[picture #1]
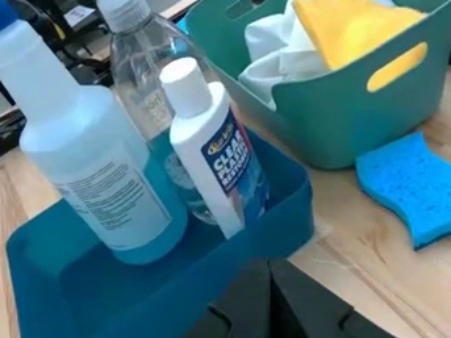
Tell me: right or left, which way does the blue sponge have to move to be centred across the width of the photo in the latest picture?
left
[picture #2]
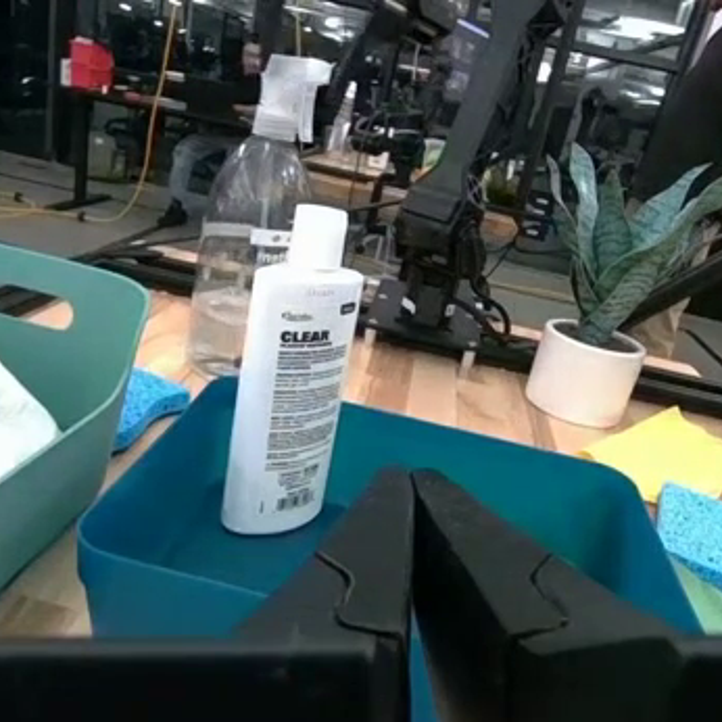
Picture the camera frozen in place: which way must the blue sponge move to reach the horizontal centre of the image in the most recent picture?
left
